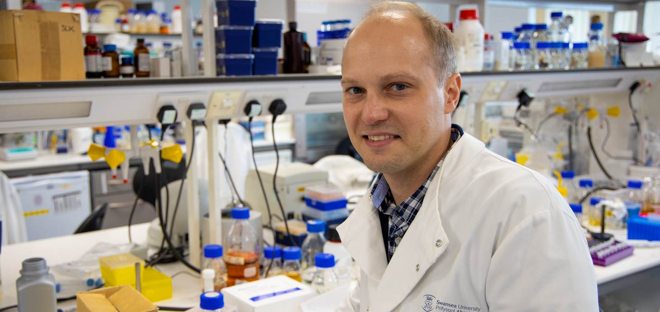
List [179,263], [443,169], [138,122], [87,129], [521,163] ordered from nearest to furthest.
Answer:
[443,169], [138,122], [179,263], [521,163], [87,129]

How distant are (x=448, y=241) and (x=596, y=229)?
1.67 meters

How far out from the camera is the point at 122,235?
2529 millimetres

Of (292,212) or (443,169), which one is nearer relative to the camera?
(443,169)

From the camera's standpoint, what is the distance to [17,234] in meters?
3.24

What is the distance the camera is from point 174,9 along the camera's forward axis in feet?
17.5

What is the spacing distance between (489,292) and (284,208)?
4.67 feet

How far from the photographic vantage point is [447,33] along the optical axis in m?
1.26

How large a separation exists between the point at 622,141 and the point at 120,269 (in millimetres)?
2968

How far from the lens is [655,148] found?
319 cm

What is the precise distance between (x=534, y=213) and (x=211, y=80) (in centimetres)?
116

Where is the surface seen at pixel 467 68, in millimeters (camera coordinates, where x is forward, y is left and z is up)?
(2516, -618, 397)

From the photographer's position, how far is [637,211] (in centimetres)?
260

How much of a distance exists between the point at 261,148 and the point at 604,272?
3615mm

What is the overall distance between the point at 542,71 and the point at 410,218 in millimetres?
1737

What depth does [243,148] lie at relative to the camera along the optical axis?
430 cm

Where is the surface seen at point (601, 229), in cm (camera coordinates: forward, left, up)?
(232, -113, -31)

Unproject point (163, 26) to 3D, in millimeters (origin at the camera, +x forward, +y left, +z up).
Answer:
(5312, 1581, 1234)

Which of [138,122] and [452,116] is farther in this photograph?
[452,116]

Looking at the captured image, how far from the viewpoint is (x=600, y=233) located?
2.32 metres

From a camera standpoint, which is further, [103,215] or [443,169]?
[103,215]

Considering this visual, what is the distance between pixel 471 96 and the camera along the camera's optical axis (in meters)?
2.66

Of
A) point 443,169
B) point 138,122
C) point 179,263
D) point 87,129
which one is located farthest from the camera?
point 87,129
